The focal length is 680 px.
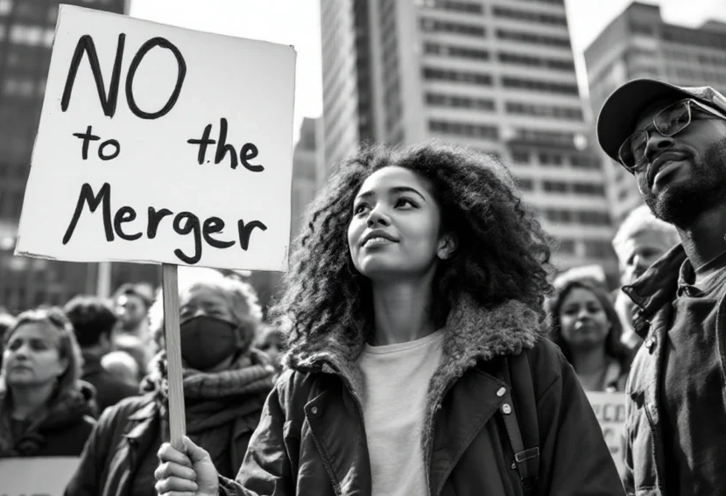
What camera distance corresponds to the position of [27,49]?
65.3 metres

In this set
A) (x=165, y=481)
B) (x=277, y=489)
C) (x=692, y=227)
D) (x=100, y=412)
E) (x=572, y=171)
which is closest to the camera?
(x=165, y=481)

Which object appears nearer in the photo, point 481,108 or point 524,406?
point 524,406

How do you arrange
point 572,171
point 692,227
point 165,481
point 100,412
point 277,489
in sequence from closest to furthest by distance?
point 165,481
point 277,489
point 692,227
point 100,412
point 572,171

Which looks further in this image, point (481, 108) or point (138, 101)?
point (481, 108)

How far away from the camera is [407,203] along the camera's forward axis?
2307 mm

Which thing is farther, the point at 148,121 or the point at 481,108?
the point at 481,108

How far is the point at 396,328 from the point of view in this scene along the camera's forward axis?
7.32 ft

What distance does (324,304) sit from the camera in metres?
2.43

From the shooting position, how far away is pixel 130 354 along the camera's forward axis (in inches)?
217

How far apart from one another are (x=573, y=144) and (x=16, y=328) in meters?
67.9

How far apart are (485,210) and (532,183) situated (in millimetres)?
63333

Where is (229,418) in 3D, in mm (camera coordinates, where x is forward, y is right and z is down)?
(2916, -576, 734)

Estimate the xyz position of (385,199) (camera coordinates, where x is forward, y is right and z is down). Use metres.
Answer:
(2.31, 0.08, -0.16)

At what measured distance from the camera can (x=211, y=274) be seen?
3487 millimetres

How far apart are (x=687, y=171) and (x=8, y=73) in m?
72.4

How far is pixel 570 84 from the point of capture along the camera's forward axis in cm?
7067

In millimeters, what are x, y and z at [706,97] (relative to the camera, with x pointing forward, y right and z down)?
(2366, 1191, -522)

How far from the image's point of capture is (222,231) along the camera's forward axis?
1909 millimetres

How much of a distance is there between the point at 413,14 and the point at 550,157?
1884 cm

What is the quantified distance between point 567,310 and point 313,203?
6.48 ft

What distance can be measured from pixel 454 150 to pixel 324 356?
3.32 feet

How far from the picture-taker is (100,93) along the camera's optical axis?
6.31 ft
